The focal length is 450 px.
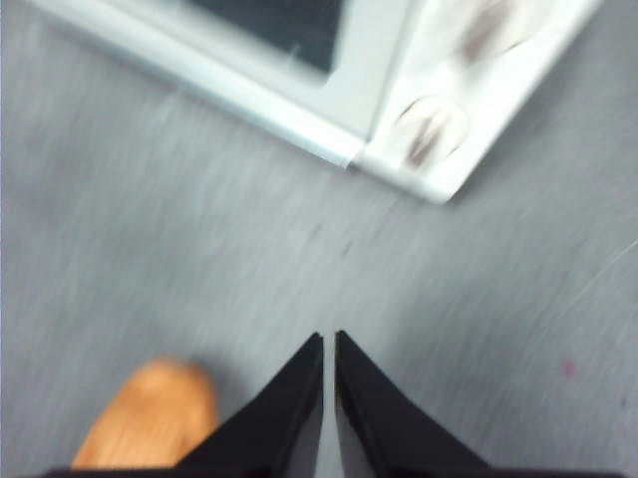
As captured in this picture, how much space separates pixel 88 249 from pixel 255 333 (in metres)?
0.117

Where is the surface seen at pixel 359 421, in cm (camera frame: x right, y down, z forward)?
(0.6, 3.2, 7.9)

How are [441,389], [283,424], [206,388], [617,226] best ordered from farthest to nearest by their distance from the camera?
[617,226], [441,389], [206,388], [283,424]

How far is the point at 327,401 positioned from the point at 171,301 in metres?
0.110

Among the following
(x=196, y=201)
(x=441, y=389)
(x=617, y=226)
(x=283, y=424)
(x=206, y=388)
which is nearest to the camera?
(x=283, y=424)

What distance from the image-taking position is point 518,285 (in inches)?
12.06

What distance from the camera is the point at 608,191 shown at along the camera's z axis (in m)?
0.354

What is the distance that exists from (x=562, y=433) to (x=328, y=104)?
0.242 metres

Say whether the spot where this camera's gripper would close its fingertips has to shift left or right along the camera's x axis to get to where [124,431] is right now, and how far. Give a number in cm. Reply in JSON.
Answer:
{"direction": "left", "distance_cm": 8.6}

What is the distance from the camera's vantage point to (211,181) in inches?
12.37

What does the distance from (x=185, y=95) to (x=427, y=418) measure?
0.326 m

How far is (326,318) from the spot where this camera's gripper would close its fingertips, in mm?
158

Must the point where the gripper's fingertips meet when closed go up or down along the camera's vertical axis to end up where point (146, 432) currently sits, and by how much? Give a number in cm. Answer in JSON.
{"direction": "down", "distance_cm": 5.2}

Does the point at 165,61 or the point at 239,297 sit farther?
the point at 165,61

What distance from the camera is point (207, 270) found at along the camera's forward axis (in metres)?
0.284

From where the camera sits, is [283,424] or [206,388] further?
[206,388]

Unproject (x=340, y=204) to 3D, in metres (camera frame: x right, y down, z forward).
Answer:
(0.010, -0.023, 0.319)

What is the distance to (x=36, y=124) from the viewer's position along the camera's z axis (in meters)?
0.317

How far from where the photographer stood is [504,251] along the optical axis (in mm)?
318

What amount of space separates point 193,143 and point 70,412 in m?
0.187

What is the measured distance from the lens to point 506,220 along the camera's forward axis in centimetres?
33.0

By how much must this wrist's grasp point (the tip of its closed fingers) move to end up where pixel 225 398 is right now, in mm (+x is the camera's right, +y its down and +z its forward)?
(-57, 60, 127)

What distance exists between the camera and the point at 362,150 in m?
0.298

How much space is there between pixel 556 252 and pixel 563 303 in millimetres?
39

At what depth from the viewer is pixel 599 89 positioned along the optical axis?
40.9 centimetres

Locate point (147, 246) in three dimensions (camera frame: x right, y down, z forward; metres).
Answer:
(-0.114, 0.006, 0.286)

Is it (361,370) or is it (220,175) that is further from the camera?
(220,175)
